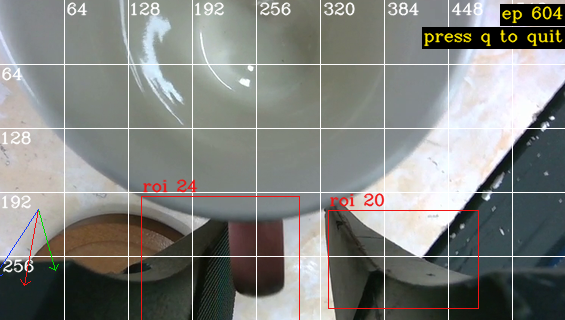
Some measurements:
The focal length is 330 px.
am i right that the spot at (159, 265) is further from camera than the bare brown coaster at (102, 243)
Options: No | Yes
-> No
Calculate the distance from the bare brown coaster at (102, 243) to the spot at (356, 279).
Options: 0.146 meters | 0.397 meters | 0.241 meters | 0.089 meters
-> 0.146 meters
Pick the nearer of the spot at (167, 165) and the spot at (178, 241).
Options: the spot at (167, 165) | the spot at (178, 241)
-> the spot at (167, 165)
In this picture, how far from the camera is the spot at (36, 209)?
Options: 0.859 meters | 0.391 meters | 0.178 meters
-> 0.178 meters
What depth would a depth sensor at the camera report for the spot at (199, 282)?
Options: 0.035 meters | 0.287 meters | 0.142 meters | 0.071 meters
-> 0.071 meters
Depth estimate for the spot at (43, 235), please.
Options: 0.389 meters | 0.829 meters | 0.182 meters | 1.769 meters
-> 0.182 meters
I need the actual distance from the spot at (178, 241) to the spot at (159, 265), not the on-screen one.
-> 0.020 meters
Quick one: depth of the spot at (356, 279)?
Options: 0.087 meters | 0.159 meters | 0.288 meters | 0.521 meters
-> 0.087 meters
